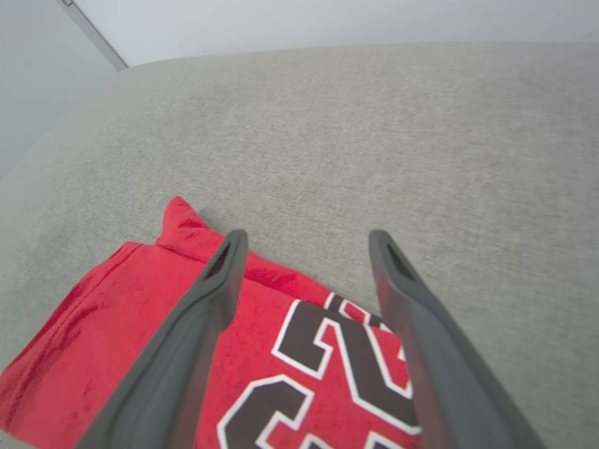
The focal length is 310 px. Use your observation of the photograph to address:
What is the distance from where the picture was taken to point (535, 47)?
25.7cm

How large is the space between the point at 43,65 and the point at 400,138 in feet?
3.126

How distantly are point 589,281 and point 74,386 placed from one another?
10.91 inches

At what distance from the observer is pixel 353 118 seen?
0.864 feet

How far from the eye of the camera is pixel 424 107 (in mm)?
246

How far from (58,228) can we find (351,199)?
306 mm

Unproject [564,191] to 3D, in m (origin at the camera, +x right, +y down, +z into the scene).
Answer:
(0.155, -0.019, 0.173)

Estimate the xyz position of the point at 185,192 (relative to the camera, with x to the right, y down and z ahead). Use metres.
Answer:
(-0.103, -0.029, 0.277)

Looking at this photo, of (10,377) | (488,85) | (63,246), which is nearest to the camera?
(10,377)

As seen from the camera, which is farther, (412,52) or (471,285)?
(412,52)

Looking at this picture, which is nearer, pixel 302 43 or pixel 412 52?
pixel 412 52

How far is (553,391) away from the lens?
0.129 meters

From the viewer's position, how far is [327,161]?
0.243 m

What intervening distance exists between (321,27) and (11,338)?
0.598 m

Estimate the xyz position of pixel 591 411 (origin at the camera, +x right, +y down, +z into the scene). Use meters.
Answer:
(0.124, 0.079, 0.121)

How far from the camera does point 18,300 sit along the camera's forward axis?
0.914ft

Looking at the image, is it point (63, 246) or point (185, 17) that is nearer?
point (63, 246)

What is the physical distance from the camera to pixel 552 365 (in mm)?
133

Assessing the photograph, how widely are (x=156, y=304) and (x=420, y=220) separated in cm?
17.1

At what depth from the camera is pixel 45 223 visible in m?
0.328

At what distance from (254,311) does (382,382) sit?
2.94 inches

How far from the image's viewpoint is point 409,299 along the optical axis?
7.6 centimetres

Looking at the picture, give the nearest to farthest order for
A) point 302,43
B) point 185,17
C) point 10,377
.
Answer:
point 10,377, point 302,43, point 185,17
